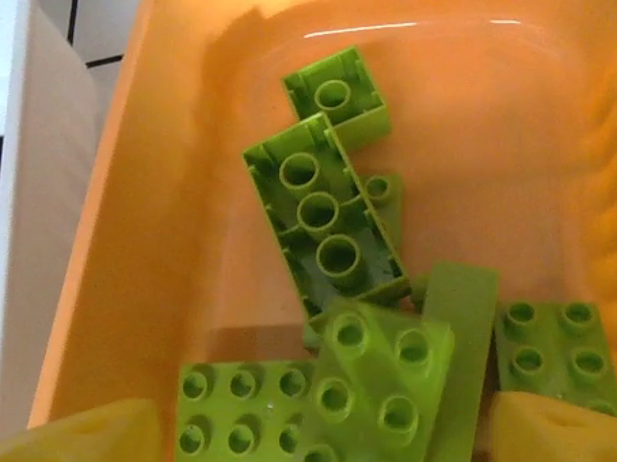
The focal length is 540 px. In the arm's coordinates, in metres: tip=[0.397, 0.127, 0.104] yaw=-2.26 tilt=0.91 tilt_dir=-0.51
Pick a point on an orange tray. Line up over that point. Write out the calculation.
Orange tray: pixel (216, 100)
Going straight down, the gripper lands at: (360, 437)
Error right in the image: about -0.057 m
Error up in the image: about 0.131 m
Image right, in the arm's axes = (cos(yaw), sin(yaw)) = (cos(-2.26), sin(-2.26)) = (-0.636, -0.772)
Image up, in the arm's axes = (-sin(yaw), cos(yaw)) = (0.772, -0.636)
Move = error right * image right + error up * image up = -0.057 * (-0.636, -0.772) + 0.131 * (0.772, -0.636) = (0.137, -0.039) m
Goal = tip + move = (0.397, 0.127) + (0.137, -0.039) = (0.534, 0.088) m
Length of the move = sqrt(0.137^2 + (-0.039)^2) = 0.142 m
Lined up already (within 0.02 m)? 0.142 >= 0.02, so no
